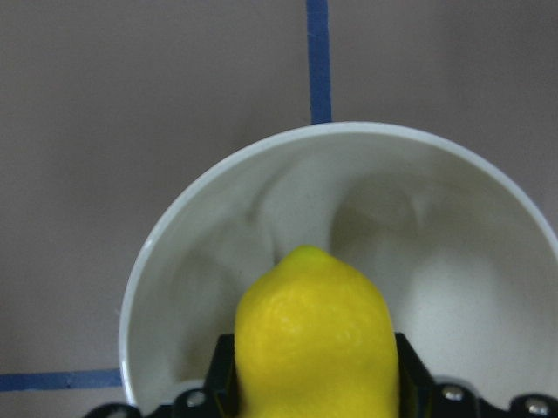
3D distance between pixel (461, 97) and pixel (168, 300): 16 cm.
camera depth of pixel (492, 400): 19 cm.
distance from camera to pixel (320, 216): 20 cm.
